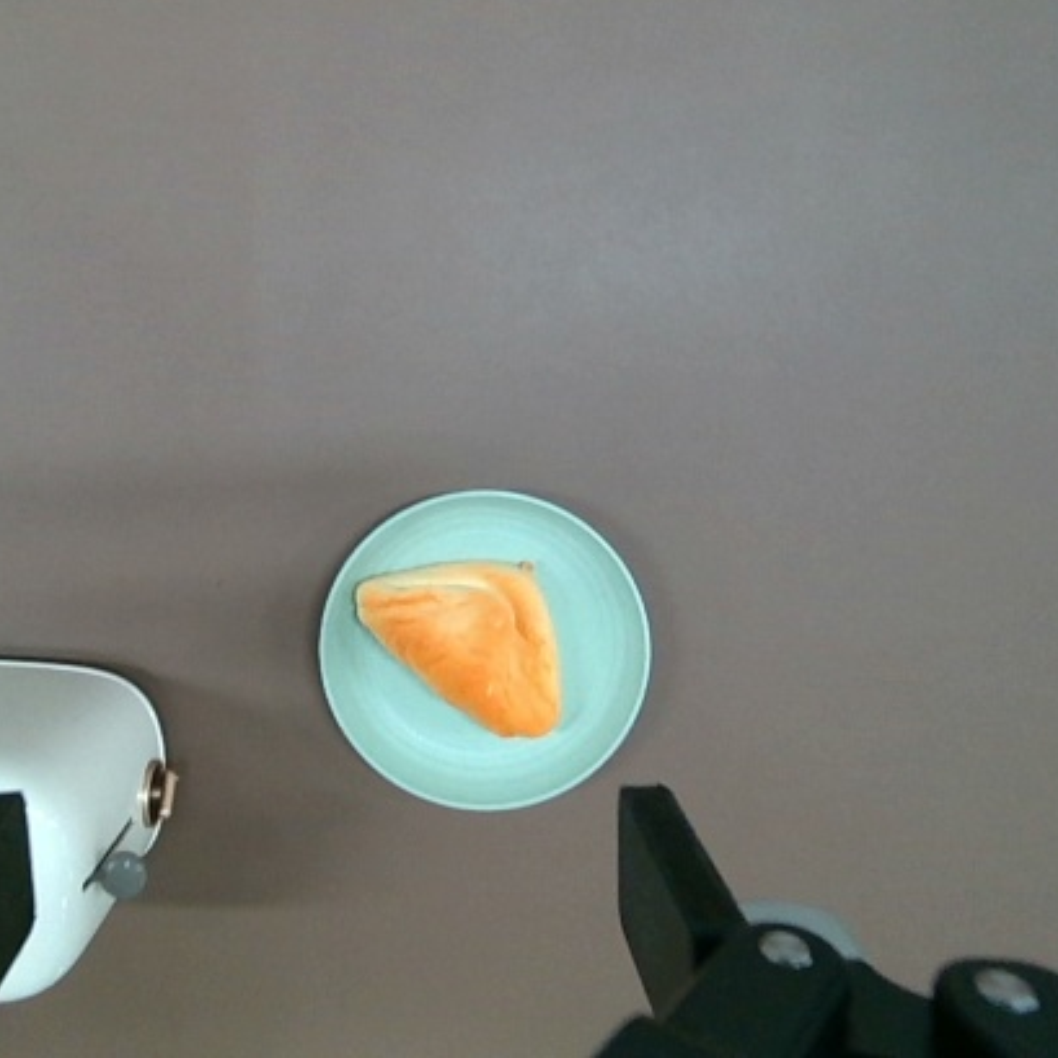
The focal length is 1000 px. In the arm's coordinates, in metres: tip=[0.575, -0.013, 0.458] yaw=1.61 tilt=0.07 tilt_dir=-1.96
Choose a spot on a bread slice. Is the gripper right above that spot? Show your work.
Bread slice: at (469, 624)
Going straight down, the gripper lands at: (433, 451)
Error right in the image ≈ 0.020 m
Error up in the image ≈ -0.098 m
Image right, in the arm's axes = (cos(yaw), sin(yaw)) = (cos(1.61), sin(1.61)) = (-0.039, 0.999)
Image up, in the arm's axes = (-sin(yaw), cos(yaw)) = (-0.999, -0.039)
Move = error right · image right + error up · image up = 0.020 · (-0.039, 0.999) + (-0.098) · (-0.999, -0.039) = (0.097, 0.024) m
Target = tip + move = (0.575, -0.013) + (0.097, 0.024) = (0.672, 0.011) m
Length of the move = √(0.097² + 0.024²) = 0.100 m
Lined up (within 0.02 m)? 0.100 ≥ 0.02, so no
